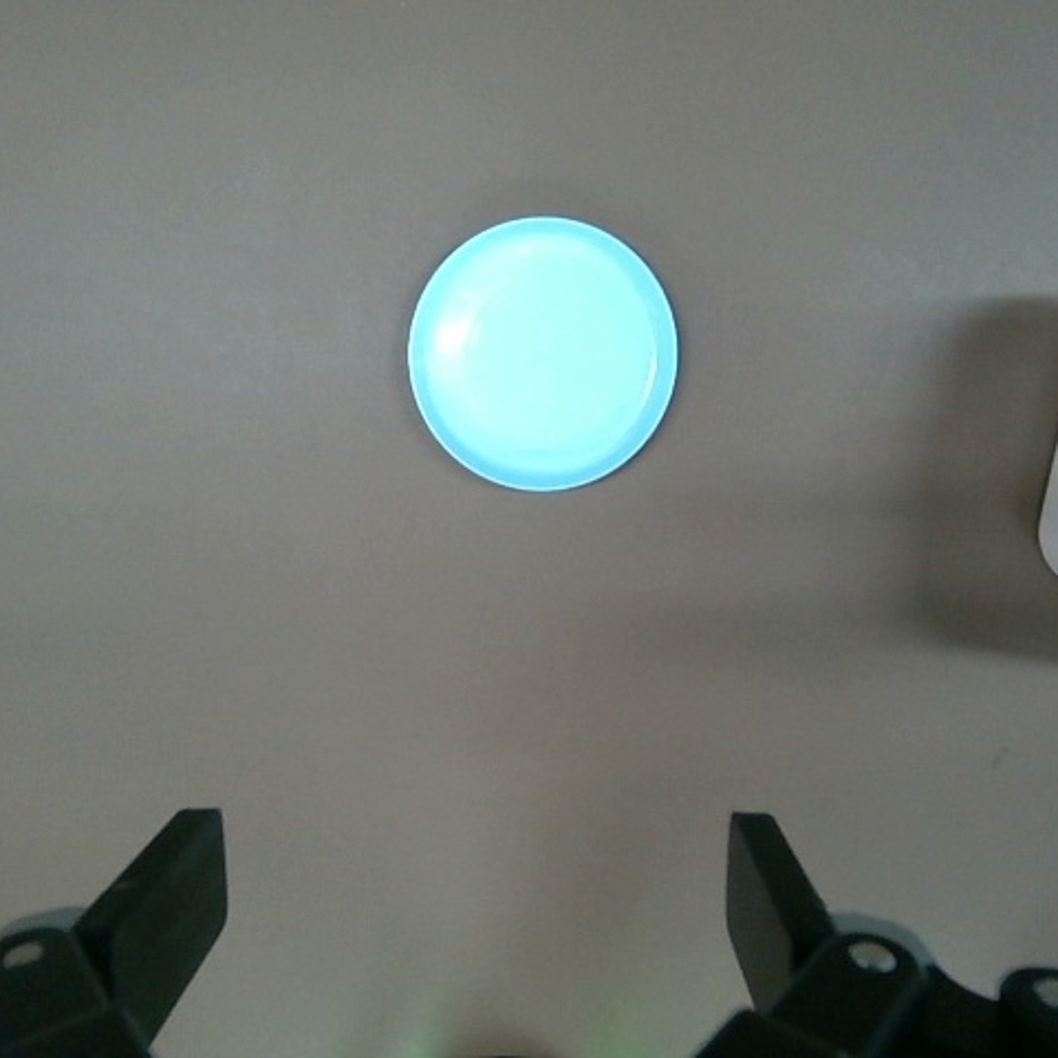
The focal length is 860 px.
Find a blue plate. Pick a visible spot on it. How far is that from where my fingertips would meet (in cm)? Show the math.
Where the fingertips would meet: pixel (475, 861), depth ≈ 16.4 cm
Blue plate: pixel (545, 342), depth ≈ 59.5 cm
Ahead = object depth − fingertip depth = 59.5 − 16.4 = 43.1 cm
Right of the fingertips ≈ 2.2 cm
Down from the fingertips ≈ -19.8 cm
Total distance = √(ahead² + right² + down²) = √(43.1² + 2.2² + (-19.8)²) = 47.5 cm
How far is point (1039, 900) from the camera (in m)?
0.67
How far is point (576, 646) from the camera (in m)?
0.64
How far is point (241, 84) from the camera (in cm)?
57.8
